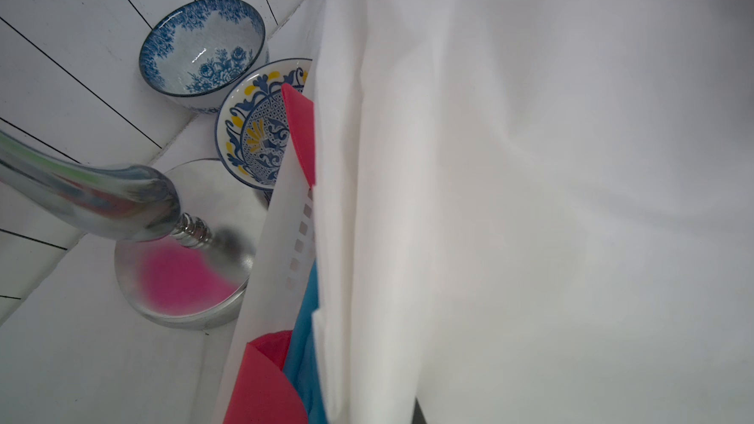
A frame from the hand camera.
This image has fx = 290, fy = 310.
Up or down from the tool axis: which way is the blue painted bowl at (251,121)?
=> To aim directly at the blue painted bowl at (251,121), the end effector must shift, in its own frame, up.
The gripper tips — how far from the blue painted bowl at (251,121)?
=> The blue painted bowl at (251,121) lies roughly 25.2 centimetres from the fingertips.
